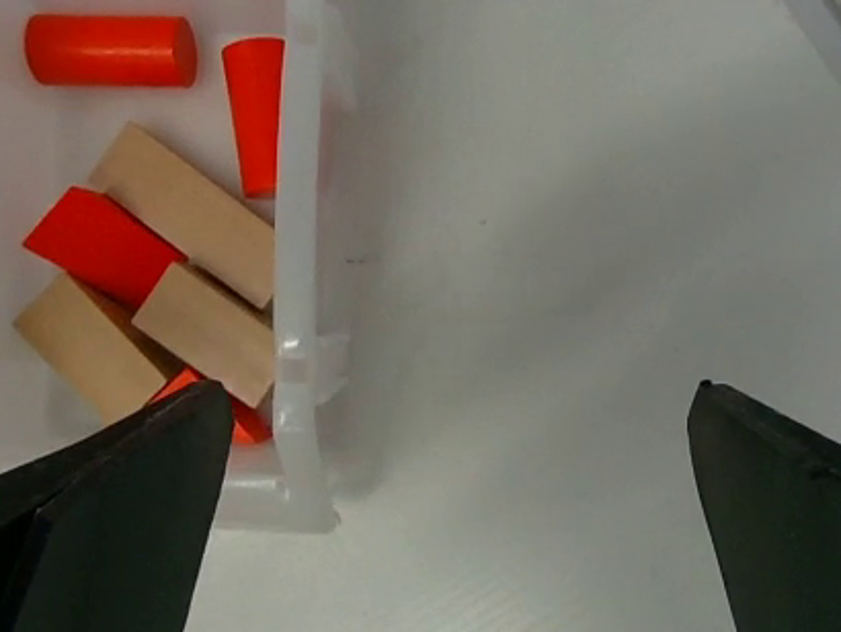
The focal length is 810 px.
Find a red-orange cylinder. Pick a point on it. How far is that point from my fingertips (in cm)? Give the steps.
Where the fingertips would meet: at (454, 401), depth ≈ 14.9 cm
Red-orange cylinder: at (72, 50), depth ≈ 27.2 cm
Forward = object depth − fingertip depth = 27.2 − 14.9 = 12.3 cm
Right of the fingertips ≈ -12.9 cm
Down from the fingertips ≈ -10.1 cm
Total distance = √(forward² + right² + down²) = √(12.3² + (-12.9)² + (-10.1)²) = 20.5 cm
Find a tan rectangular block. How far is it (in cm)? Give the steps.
Pixel: (140, 173)
Edge pixels: (175, 244), (218, 187)
Size in pixels = √((218 − 175)² + (244 − 187)²) = 71 px
Real size ≈ 2.4 cm
Distance = focal length × real size / size in pixels = 810 × 2.4 / 71 = 27.4 cm
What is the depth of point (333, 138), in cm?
29.6
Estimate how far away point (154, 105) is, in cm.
29.7
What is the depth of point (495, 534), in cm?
29.1
